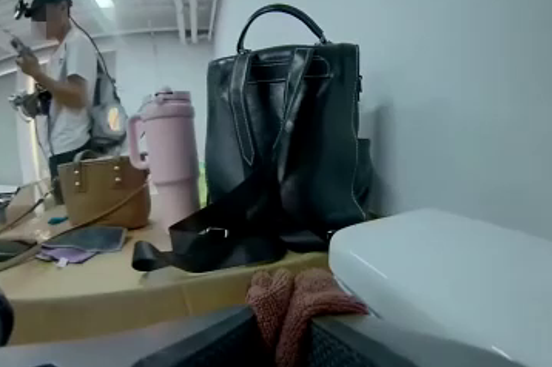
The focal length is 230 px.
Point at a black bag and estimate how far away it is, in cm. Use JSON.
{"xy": [287, 156], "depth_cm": 30.1}
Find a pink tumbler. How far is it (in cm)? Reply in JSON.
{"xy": [164, 119], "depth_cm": 36.0}
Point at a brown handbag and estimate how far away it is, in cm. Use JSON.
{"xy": [102, 190], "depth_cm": 41.3}
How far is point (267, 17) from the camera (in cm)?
90.9
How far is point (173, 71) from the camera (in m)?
3.261
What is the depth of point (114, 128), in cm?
107.9
